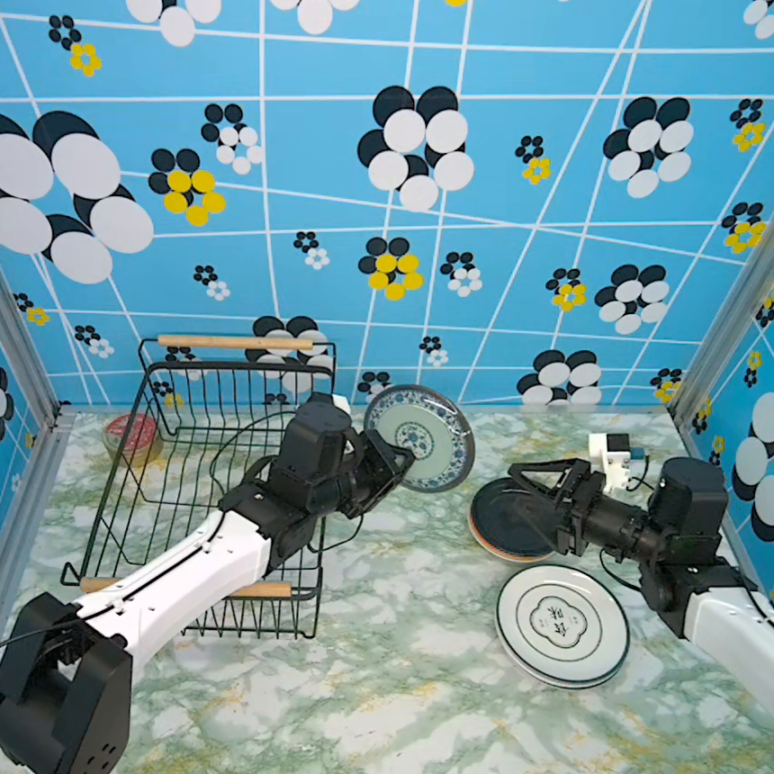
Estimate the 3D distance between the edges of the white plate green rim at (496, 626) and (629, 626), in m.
0.184
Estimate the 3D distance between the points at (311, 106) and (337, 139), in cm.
5.6
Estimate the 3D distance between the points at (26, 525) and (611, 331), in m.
1.035
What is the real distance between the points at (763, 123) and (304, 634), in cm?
92.0
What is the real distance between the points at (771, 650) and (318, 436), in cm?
41.4
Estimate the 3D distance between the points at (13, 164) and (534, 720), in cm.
102.7
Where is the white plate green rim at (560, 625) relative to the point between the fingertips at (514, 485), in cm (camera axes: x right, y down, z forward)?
9.4, 19.7, 10.5
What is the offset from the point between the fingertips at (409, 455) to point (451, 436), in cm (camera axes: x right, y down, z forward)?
5.7, -2.6, 2.7
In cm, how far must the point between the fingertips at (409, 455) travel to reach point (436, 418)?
6.9
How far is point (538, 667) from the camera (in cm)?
87.6
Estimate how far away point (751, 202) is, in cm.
95.6
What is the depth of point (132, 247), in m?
1.012
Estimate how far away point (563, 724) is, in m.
0.867
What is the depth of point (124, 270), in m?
1.052
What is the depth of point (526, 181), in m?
0.940
